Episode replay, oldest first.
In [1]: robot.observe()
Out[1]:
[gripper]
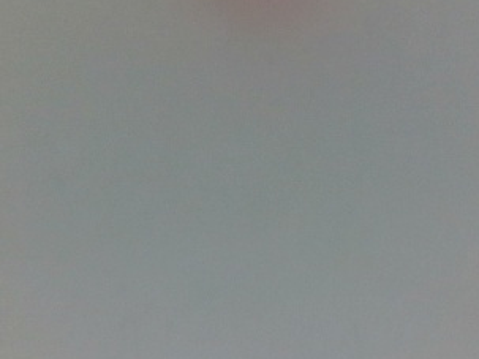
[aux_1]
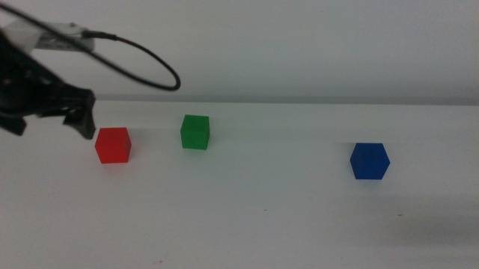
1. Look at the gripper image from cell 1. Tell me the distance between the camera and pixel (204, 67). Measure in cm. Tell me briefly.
The z-distance from the camera to pixel (204, 67) is 28.1 centimeters.
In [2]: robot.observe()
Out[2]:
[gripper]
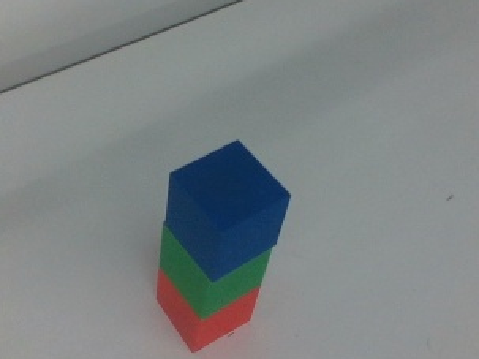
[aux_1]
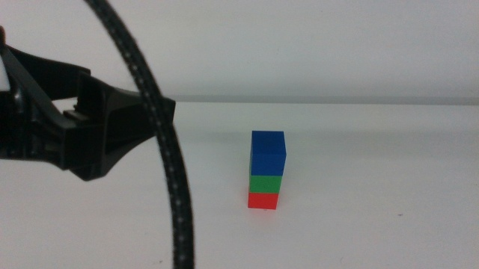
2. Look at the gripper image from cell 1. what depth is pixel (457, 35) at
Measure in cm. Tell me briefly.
Judging by eye, pixel (457, 35) is 28.0 centimeters from the camera.
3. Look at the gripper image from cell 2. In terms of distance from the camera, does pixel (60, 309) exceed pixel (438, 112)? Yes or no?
no
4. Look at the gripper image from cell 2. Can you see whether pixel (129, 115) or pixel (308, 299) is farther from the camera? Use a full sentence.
Measured from the camera, the farther of pixel (129, 115) and pixel (308, 299) is pixel (129, 115).
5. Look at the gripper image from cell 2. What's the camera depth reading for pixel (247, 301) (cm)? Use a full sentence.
Relative to the camera, pixel (247, 301) sits at a depth of 47.2 centimeters.
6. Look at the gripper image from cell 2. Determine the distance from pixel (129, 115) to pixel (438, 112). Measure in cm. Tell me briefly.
distance from pixel (129, 115) to pixel (438, 112) is roughly 28.4 centimeters
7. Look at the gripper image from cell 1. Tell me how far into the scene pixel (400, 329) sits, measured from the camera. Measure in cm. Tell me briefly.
Pixel (400, 329) sits 29.9 centimeters from the camera.
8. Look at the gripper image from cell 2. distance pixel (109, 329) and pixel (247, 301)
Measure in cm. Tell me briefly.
From pixel (109, 329) to pixel (247, 301) it is 9.7 centimeters.
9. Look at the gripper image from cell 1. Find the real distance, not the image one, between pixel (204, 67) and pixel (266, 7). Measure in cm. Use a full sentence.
In the real scene, pixel (204, 67) and pixel (266, 7) are separated by 3.3 centimeters, point to point.
